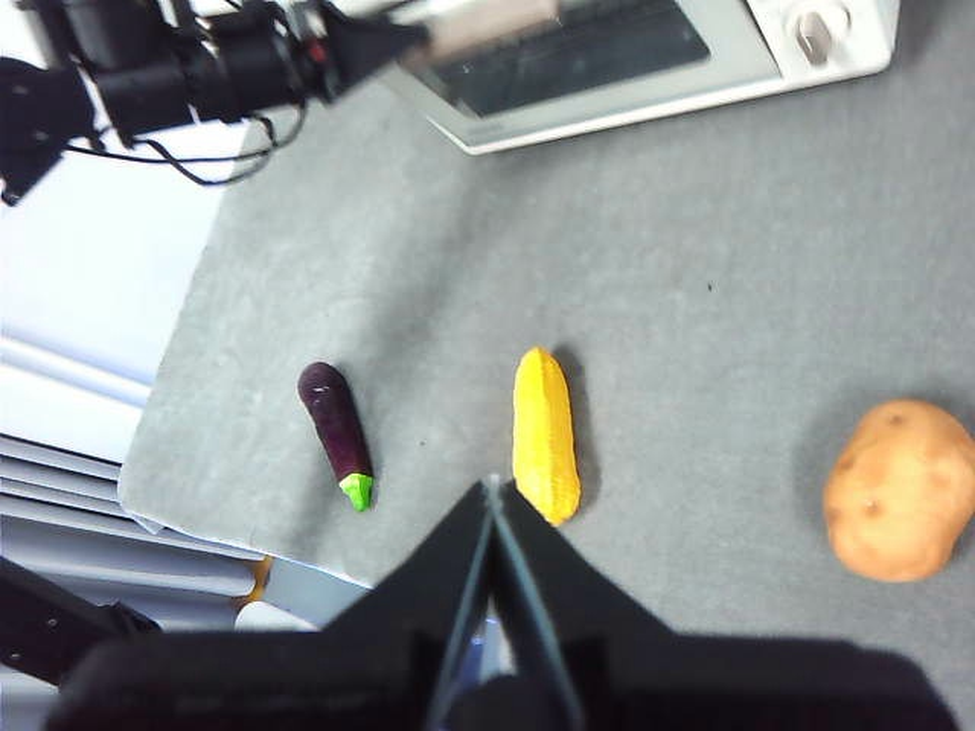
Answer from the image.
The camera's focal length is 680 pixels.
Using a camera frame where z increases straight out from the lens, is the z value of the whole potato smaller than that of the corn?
yes

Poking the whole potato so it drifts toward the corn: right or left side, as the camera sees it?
right

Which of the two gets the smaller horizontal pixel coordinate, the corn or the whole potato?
the corn

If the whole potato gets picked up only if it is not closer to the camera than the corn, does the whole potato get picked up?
no

